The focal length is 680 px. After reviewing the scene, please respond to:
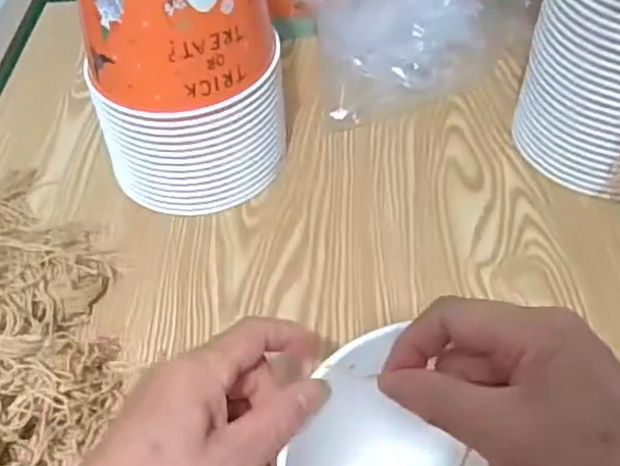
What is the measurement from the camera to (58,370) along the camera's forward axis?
0.440m

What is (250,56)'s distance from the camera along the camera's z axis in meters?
0.523

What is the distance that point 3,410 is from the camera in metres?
0.426

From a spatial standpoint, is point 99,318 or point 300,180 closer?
point 99,318

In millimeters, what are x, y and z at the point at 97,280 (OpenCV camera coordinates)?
(-169, 37, 528)

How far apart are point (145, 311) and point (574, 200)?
1.236 feet

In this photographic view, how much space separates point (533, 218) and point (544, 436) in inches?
14.26

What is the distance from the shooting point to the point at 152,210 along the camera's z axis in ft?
1.949

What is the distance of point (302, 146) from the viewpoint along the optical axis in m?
0.656

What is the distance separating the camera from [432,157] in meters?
0.648

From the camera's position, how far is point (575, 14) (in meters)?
0.546

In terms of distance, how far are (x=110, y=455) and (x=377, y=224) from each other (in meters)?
0.362

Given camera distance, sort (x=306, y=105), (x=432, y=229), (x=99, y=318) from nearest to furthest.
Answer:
(x=99, y=318)
(x=432, y=229)
(x=306, y=105)

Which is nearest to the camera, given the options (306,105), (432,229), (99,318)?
(99,318)

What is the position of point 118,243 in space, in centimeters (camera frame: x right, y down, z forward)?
(-16.5, 0.8, 57.4)

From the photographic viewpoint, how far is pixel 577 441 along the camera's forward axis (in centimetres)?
25.0

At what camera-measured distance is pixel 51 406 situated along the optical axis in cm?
43.9

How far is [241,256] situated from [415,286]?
0.466 feet

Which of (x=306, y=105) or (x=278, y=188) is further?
(x=306, y=105)

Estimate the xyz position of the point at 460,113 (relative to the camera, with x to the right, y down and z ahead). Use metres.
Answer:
(0.146, -0.118, 0.687)

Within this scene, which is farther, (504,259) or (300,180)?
(300,180)

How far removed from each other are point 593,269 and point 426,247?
0.127 metres

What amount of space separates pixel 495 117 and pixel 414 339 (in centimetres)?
42.9
